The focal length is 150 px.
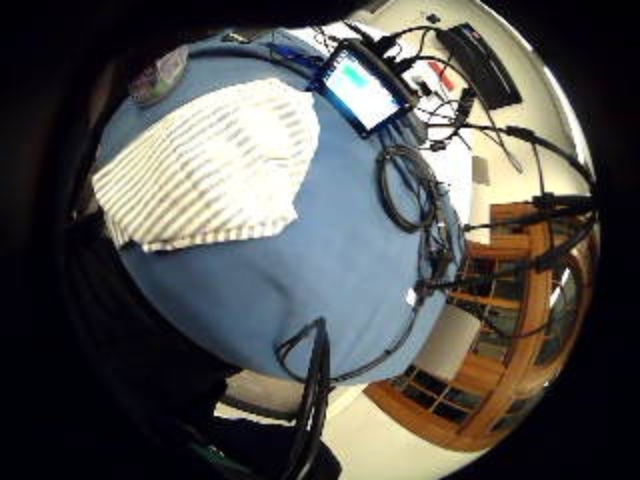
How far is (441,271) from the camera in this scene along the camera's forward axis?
28.1 cm

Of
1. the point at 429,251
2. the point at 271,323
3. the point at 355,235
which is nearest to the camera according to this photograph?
the point at 271,323

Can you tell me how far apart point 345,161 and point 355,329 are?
24.6cm

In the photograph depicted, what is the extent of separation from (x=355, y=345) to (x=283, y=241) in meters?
0.197

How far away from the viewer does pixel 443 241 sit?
12.19 inches

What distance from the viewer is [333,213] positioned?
0.188m

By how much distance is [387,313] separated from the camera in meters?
0.234

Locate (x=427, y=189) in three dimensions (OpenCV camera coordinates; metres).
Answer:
(0.234, -0.097, 0.298)

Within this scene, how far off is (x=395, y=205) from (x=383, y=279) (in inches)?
5.02

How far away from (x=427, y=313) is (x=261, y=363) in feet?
1.329

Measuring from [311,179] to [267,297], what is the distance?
0.140 meters

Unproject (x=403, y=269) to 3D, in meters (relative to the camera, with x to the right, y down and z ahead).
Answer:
(0.143, 0.070, 0.254)

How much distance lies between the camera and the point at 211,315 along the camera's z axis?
0.108 meters

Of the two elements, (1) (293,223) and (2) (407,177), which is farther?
(2) (407,177)

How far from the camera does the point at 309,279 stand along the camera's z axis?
16.7 cm

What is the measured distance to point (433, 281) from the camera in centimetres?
26.3

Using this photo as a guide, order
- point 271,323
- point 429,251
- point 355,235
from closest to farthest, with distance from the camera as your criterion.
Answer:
point 271,323, point 355,235, point 429,251

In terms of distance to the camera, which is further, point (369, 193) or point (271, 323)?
point (369, 193)

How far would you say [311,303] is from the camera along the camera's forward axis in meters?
0.166

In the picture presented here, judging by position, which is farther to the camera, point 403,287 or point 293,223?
point 403,287

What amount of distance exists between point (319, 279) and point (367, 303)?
0.096 m

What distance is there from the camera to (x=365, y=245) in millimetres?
211

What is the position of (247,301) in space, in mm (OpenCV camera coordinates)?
(-76, 68, 129)
